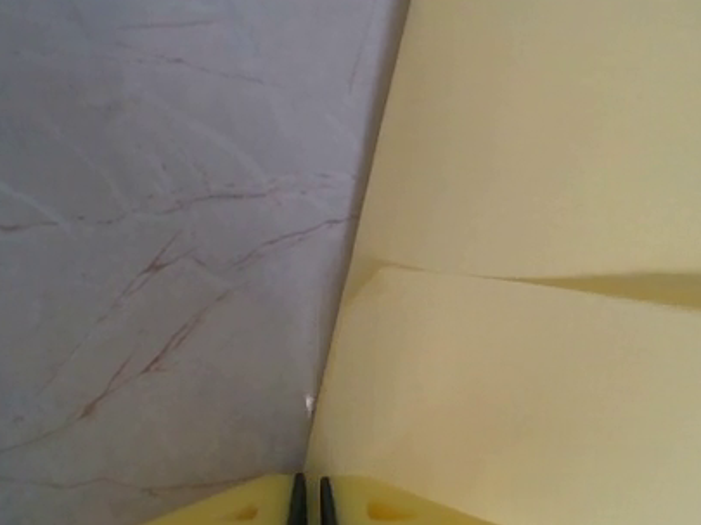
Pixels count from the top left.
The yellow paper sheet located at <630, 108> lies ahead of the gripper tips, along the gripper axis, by 2.9 centimeters.
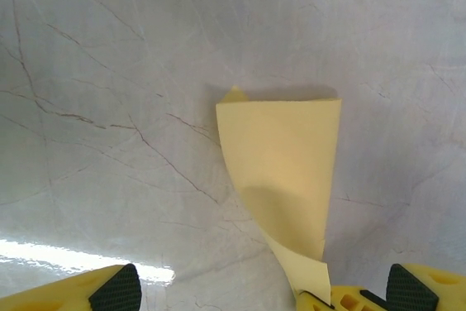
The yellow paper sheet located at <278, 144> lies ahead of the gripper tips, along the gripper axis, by 9.7 centimeters.
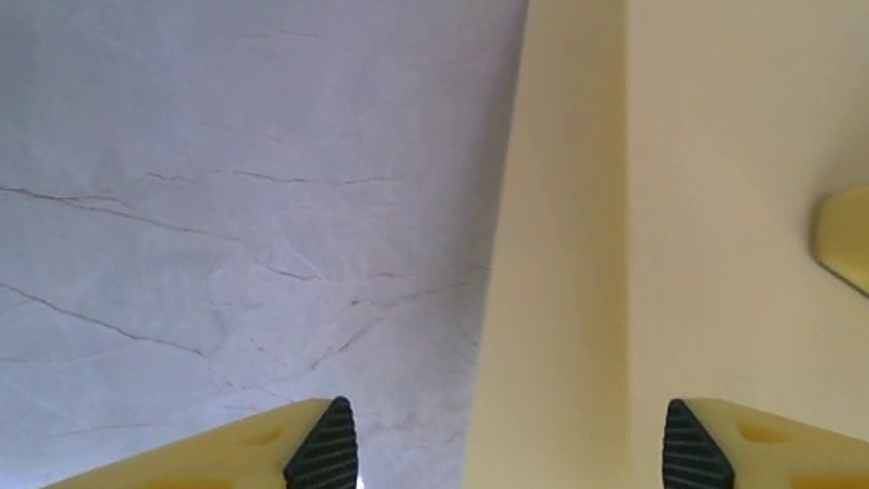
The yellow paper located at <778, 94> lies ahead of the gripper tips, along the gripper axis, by 9.0 centimeters.
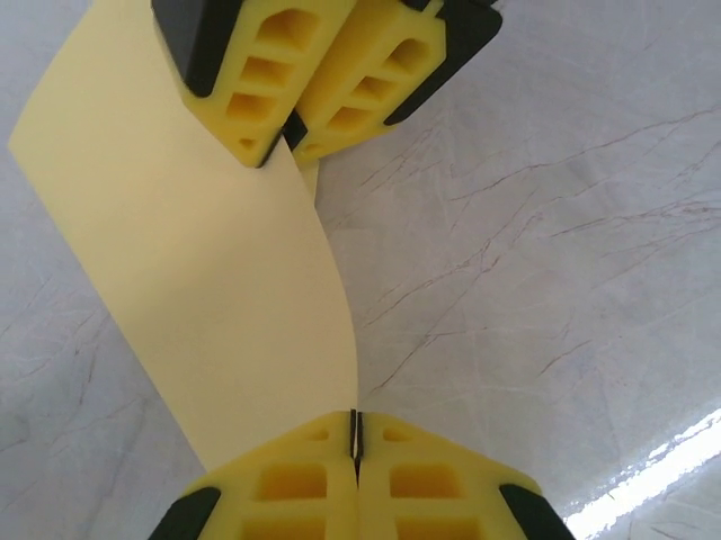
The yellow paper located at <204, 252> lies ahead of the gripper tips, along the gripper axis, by 7.6 centimeters.
